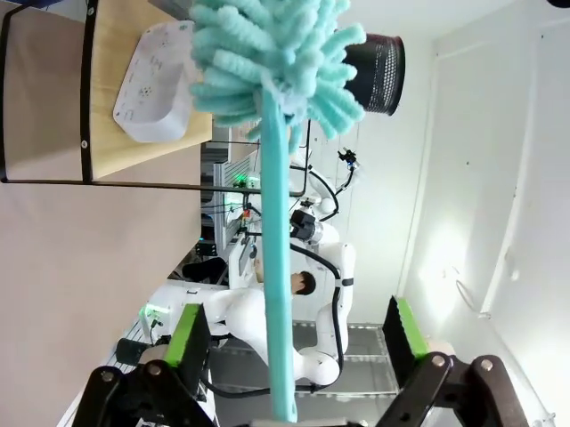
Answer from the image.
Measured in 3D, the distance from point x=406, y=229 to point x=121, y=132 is 3.68m.
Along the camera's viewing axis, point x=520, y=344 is 1.54m out.
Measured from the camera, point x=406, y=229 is 3.64m away.
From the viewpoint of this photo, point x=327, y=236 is 1.11m away.
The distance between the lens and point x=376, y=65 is 0.25m.
